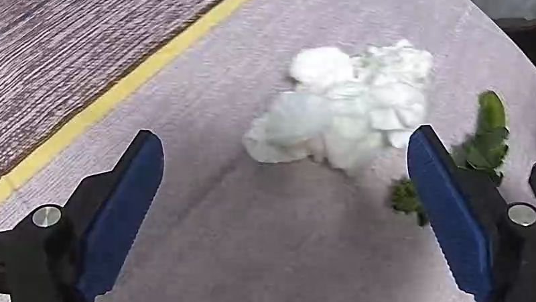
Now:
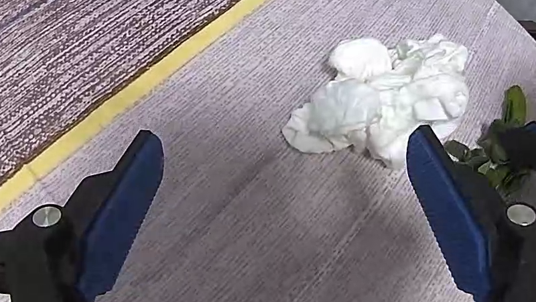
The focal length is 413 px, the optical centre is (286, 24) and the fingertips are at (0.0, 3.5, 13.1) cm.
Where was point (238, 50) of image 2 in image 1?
[203, 62]
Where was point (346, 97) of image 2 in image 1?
[301, 108]
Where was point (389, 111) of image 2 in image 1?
[344, 121]
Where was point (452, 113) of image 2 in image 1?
[407, 122]
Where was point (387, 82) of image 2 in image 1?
[344, 92]
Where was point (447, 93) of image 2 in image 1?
[402, 102]
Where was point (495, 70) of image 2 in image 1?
[468, 74]
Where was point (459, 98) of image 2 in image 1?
[415, 107]
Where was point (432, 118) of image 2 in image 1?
[387, 127]
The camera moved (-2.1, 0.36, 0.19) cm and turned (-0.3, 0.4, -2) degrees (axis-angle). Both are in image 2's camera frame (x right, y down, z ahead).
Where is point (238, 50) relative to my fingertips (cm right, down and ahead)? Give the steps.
In image 1: (203, 62)
Lens distortion: small
Without the rotation = (203, 62) rotated by (0.3, -0.4, 2) degrees = (199, 57)
Disparity in x = 199 - 238 = -39 px
Pixels from centre = 199 - 286 = -87 px
Depth = (focal length · move right - pixels from centre · move ahead) / disparity = (413 · (-2.1) - (-87) · 0.19) / (-39) = (-867.3 - (-16.53)) / (-39) = -850.77 / (-39) = 21.8 cm
Right of the camera = (x - centre x) · depth / focal length = (238 - 286) · 21.8 / 413 = -2.5 cm
Down from the camera = (y - centre y) · depth / focal length = (50 - 24) · 21.8 / 413 = 1.4 cm
Offset = (right, down, depth) - fingertips = (-2.5, 1.4, 21.8) - (0.0, 3.5, 13.1) = (-2.5, -2.1, 8.7) cm
Would the fingertips close on that exact spot? no
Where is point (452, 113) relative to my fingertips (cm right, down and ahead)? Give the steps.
In image 1: (407, 122)
Lens distortion: too large to triangulate
Depth ≈ 15.5 cm
Right of the camera ≈ 6.7 cm
Down from the camera ≈ 3.6 cm
Offset = (right, down, depth) - fingertips = (6.7, 3.6, 15.5) - (0.0, 3.5, 13.1) = (6.7, 0.1, 2.4) cm
Would the fingertips close on that exact spot? no
